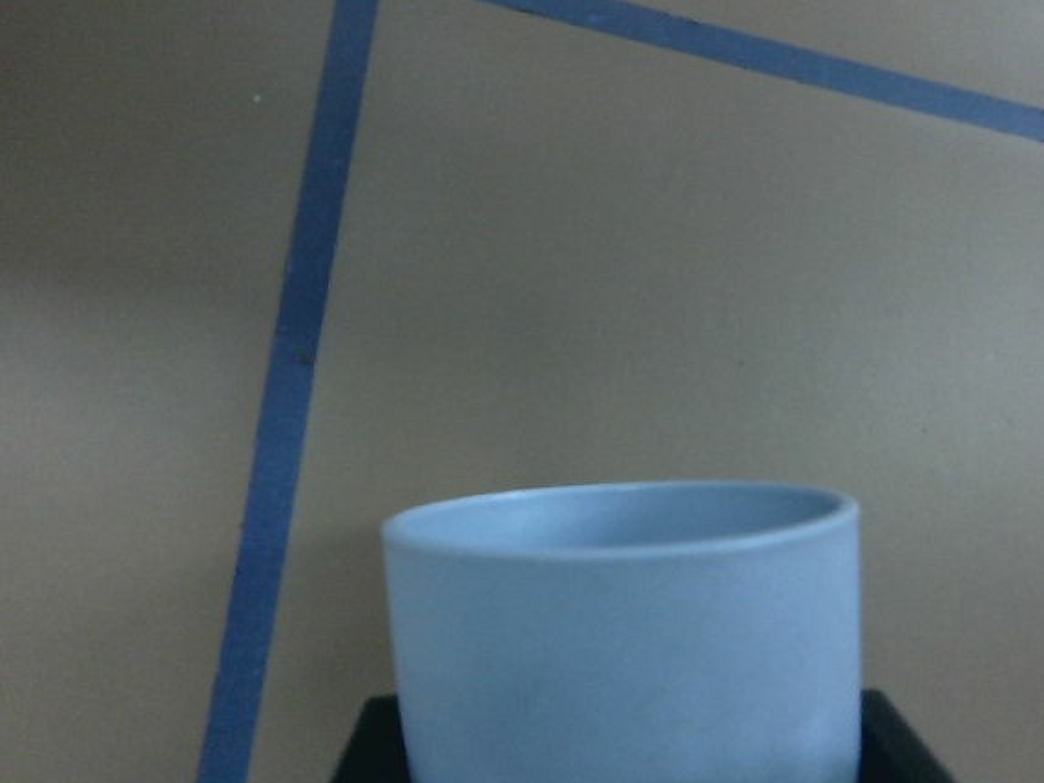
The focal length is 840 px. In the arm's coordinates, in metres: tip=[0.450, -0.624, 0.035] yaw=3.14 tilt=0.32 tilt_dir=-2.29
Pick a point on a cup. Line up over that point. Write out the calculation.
Cup: pixel (628, 657)
Going straight down, the gripper lands at: (623, 731)
Gap right in the image ≈ -0.011 m
Gap up in the image ≈ 0.019 m
Image right, in the arm's axes = (cos(yaw), sin(yaw)) = (cos(3.14), sin(3.14)) = (-1.000, 0.002)
Image up, in the arm's axes = (-sin(yaw), cos(yaw)) = (-0.002, -1.000)
Move = gap right · image right + gap up · image up = -0.011 · (-1.000, 0.002) + 0.019 · (-0.002, -1.000) = (0.011, -0.019) m
Target = tip + move = (0.450, -0.624) + (0.011, -0.019) = (0.461, -0.643) m
Distance to move = √(0.011² + (-0.019)²) = 0.022 m
Lined up before moving (within 0.02 m)? 0.022 ≥ 0.02, so no
